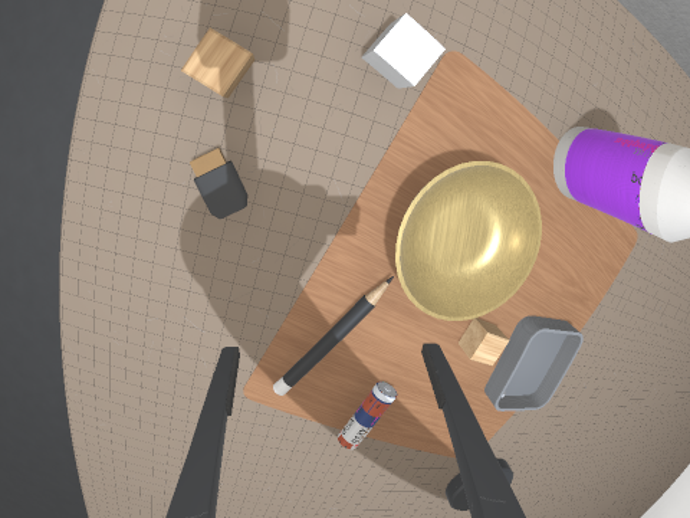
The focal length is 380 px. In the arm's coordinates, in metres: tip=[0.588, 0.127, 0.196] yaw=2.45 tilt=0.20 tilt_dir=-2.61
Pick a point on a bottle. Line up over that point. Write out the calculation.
Bottle: at (647, 184)
Where the gripper would land: (300, 222)
Gap right in the image ≈ 0.200 m
Gap up in the image ≈ 0.054 m
Image right, in the arm's axes = (cos(yaw), sin(yaw)) = (cos(2.45), sin(2.45)) = (-0.770, 0.638)
Image up, in the arm's axes = (-sin(yaw), cos(yaw)) = (-0.638, -0.770)
Move = gap right × image right + gap up × image up = 0.200 × (-0.770, 0.638) + 0.054 × (-0.638, -0.770) = (-0.188, 0.086) m
New position = tip + move = (0.588, 0.127) + (-0.188, 0.086) = (0.400, 0.213) m
Length of the move = √((-0.188)² + 0.086²) = 0.207 m
Lined up to begin with (within 0.02 m)? 0.207 ≥ 0.02, so no
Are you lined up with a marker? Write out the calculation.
Marker: at (331, 338)
Where the gripper would land: (300, 222)
Gap right in the image ≈ 0.022 m
Gap up in the image ≈ -0.087 m
Image right, in the arm's axes = (cos(yaw), sin(yaw)) = (cos(2.45), sin(2.45)) = (-0.770, 0.638)
Image up, in the arm's axes = (-sin(yaw), cos(yaw)) = (-0.638, -0.770)
Move = gap right × image right + gap up × image up = 0.022 × (-0.770, 0.638) + (-0.087) × (-0.638, -0.770) = (0.039, 0.081) m
New position = tip + move = (0.588, 0.127) + (0.039, 0.081) = (0.627, 0.208) m
Length of the move = √(0.039² + 0.081²) = 0.090 m
Lined up (within 0.02 m)? 0.090 ≥ 0.02, so no
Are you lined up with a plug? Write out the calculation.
Plug: at (219, 184)
Where the gripper would land: (300, 222)
Gap right in the image ≈ -0.052 m
Gap up in the image ≈ 0.030 m
Image right, in the arm's axes = (cos(yaw), sin(yaw)) = (cos(2.45), sin(2.45)) = (-0.770, 0.638)
Image up, in the arm's axes = (-sin(yaw), cos(yaw)) = (-0.638, -0.770)
Move = gap right × image right + gap up × image up = -0.052 × (-0.770, 0.638) + 0.030 × (-0.638, -0.770) = (0.021, -0.056) m
New position = tip + move = (0.588, 0.127) + (0.021, -0.056) = (0.609, 0.071) m
Length of the move = √(0.021² + (-0.056)²) = 0.060 m
Lined up (within 0.02 m)? 0.060 ≥ 0.02, so no
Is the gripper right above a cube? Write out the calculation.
Cube: at (403, 52)
Where the gripper would land: (300, 222)
Gap right in the image ≈ 0.056 m
Gap up in the image ≈ 0.111 m
Image right, in the arm's axes = (cos(yaw), sin(yaw)) = (cos(2.45), sin(2.45)) = (-0.770, 0.638)
Image up, in the arm's axes = (-sin(yaw), cos(yaw)) = (-0.638, -0.770)
Move = gap right × image right + gap up × image up = 0.056 × (-0.770, 0.638) + 0.111 × (-0.638, -0.770) = (-0.114, -0.050) m
New position = tip + move = (0.588, 0.127) + (-0.114, -0.050) = (0.474, 0.077) m
Length of the move = √((-0.114)² + (-0.050)²) = 0.124 m
Lined up (within 0.02 m)? 0.124 ≥ 0.02, so no
